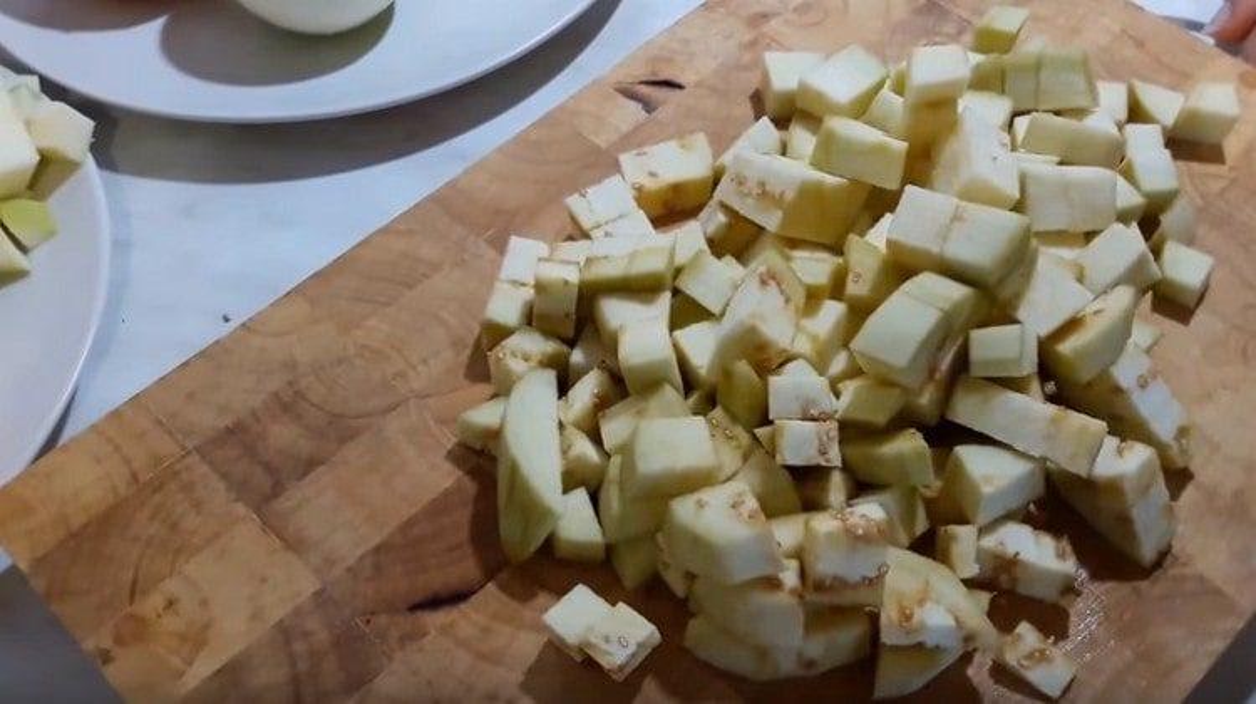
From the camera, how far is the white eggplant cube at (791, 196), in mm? Maybe 499 mm.
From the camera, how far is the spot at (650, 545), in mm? Maybe 466 mm.
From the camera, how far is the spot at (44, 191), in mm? Maybe 525 mm.
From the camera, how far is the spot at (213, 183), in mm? Maybe 562 mm.
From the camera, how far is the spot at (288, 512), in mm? Maybe 475 mm.
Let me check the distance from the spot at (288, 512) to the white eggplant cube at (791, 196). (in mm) 155 mm or so.
